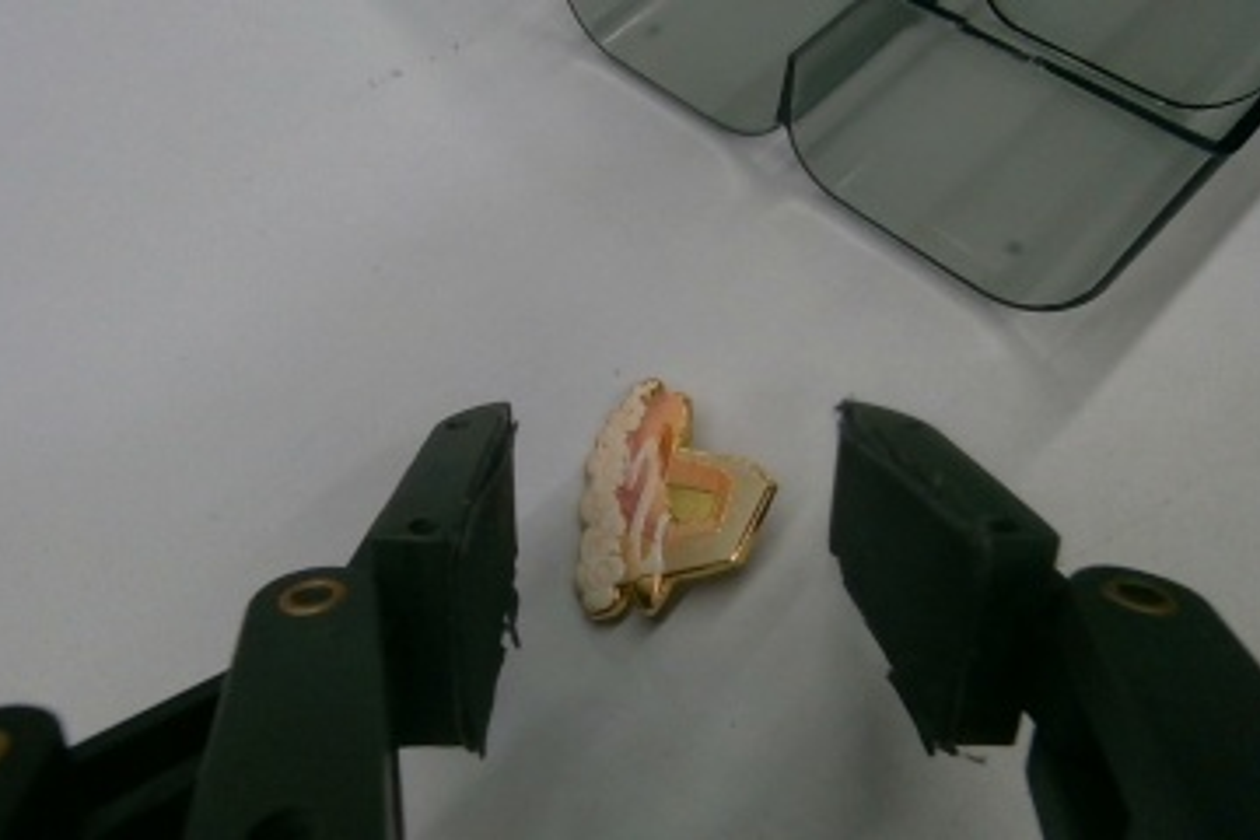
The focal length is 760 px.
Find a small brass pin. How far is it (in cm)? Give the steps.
Position in the image: (673, 502)
Endpoints: (579, 589), (709, 453)
Size in pixels = √((709 − 579)² + (589 − 453)²) = 188 px
Real size ≈ 2.9 cm
Depth = focal length × real size ÷ size in pixels = 760 × 2.9 ÷ 188 = 11.7 cm
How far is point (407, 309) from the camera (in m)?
0.143
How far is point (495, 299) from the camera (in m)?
0.142
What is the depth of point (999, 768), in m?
0.103
